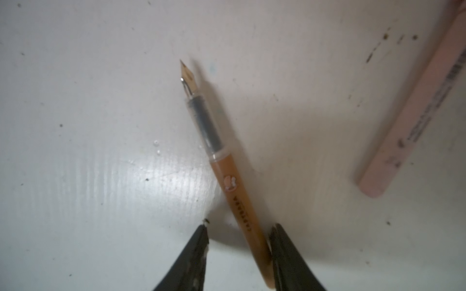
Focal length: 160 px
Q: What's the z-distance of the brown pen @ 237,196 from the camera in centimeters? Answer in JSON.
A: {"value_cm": 8.4}
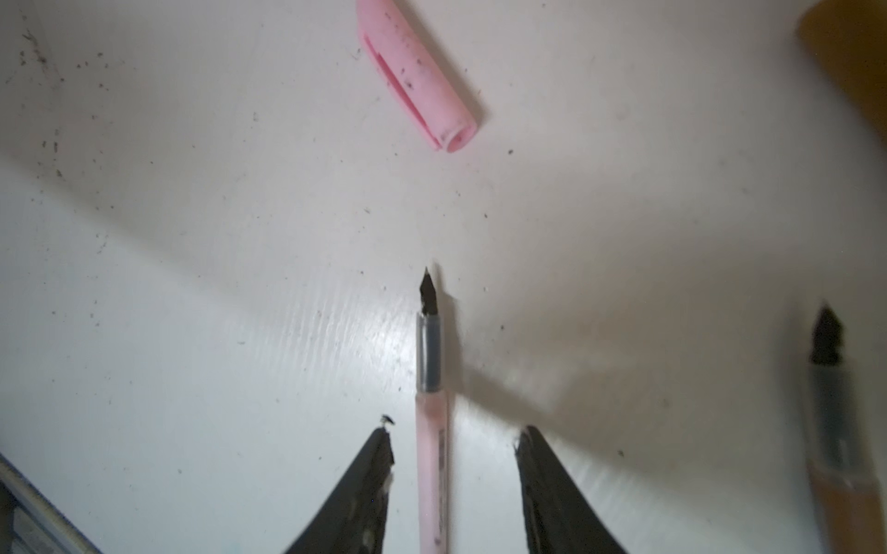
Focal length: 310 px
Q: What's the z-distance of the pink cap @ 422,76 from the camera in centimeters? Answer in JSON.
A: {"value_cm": 9.7}
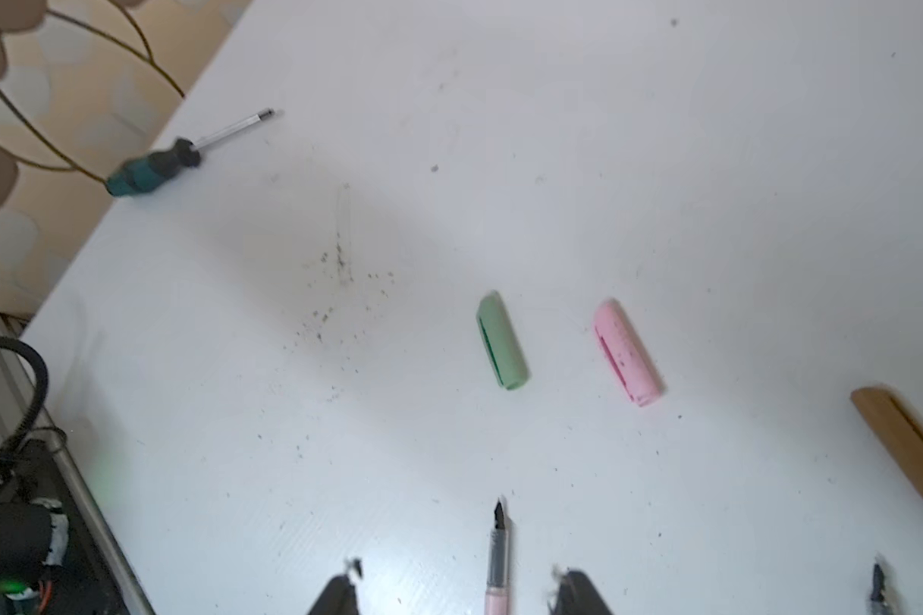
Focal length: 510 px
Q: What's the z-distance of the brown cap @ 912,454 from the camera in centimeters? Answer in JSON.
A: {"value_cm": 21.9}
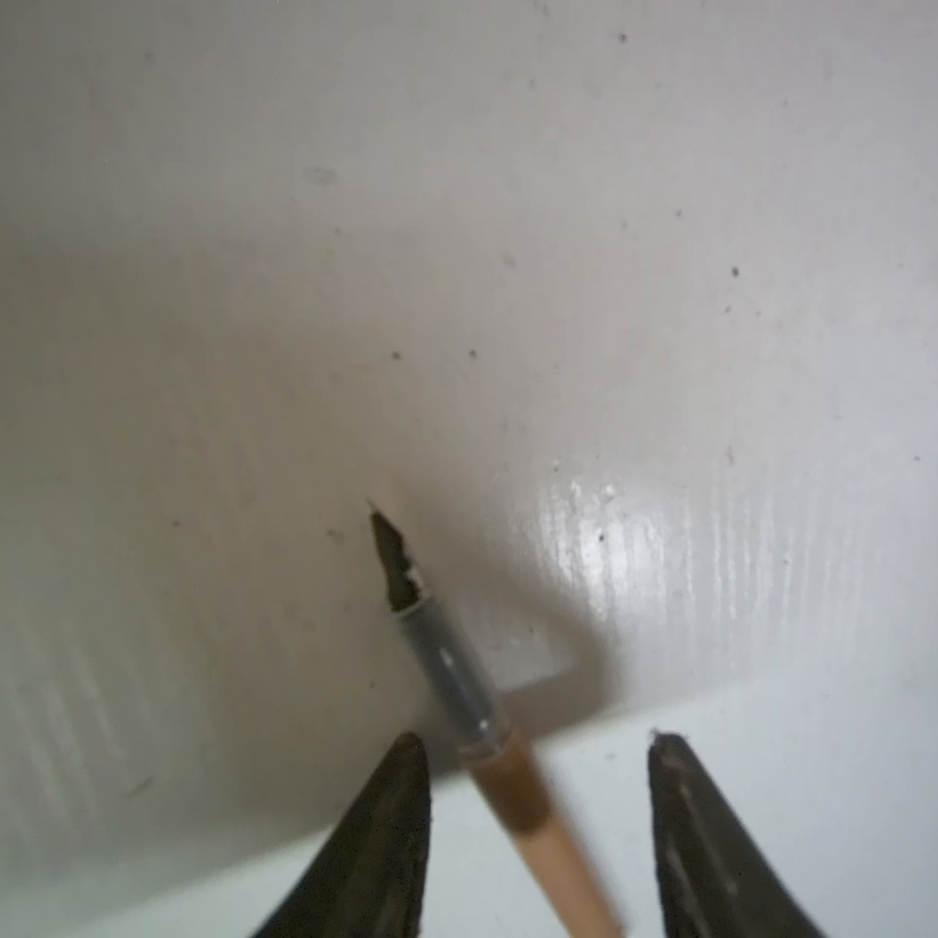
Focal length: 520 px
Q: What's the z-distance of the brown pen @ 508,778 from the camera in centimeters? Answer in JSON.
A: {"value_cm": 10.5}
